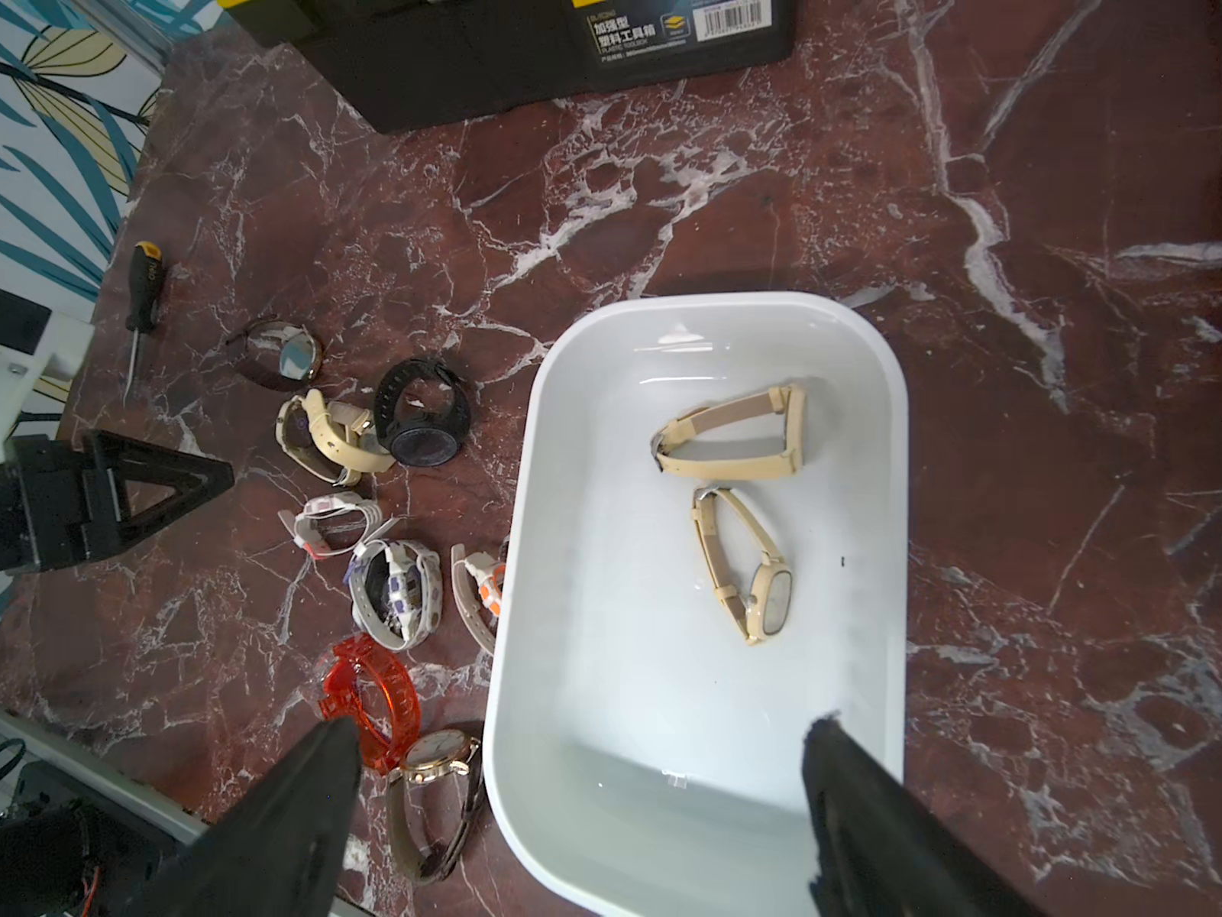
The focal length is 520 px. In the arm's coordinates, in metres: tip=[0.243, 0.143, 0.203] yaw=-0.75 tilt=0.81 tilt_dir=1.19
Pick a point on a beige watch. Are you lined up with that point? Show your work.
Beige watch: at (759, 616)
Spot straight below the gripper: (704, 658)
Offset right in the picture ≈ 0.029 m
Offset up in the picture ≈ 0.020 m
Picture right, in the arm's axes = (cos(yaw), sin(yaw)) = (cos(-0.75), sin(-0.75)) = (0.732, -0.682)
Picture up, in the arm's axes = (-sin(yaw), cos(yaw)) = (0.682, 0.732)
Move = offset right · picture right + offset up · picture up = 0.029 · (0.732, -0.682) + 0.020 · (0.682, 0.732) = (0.035, -0.005) m
New position = tip + move = (0.243, 0.143) + (0.035, -0.005) = (0.278, 0.138) m
Distance to move = √(0.035² + (-0.005)²) = 0.035 m
Lined up (within 0.02 m)? 0.035 ≥ 0.02, so no
